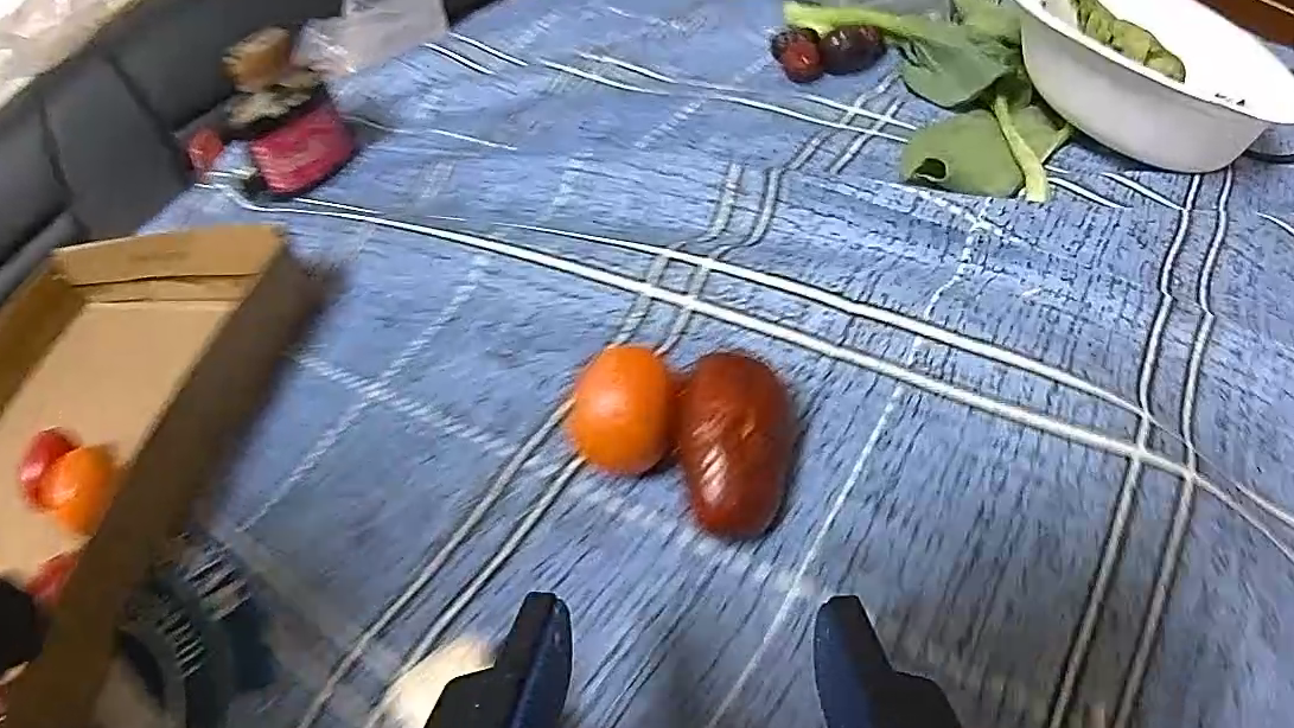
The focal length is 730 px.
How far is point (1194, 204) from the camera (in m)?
0.230
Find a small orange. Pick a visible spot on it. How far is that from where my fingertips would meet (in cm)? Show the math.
Where the fingertips would meet: pixel (693, 626), depth ~ 12.9 cm
Small orange: pixel (619, 425), depth ~ 17.6 cm
Ahead = object depth - fingertip depth = 17.6 - 12.9 = 4.7 cm
Right of the fingertips ~ -1.8 cm
Down from the fingertips ~ -3.6 cm
Straight-line distance = sqrt(ahead**2 + right**2 + down**2) = sqrt(4.7**2 + (-1.8)**2 + (-3.6)**2) = 6.2 cm
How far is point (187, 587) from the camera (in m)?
0.189
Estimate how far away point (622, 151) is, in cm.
30.0
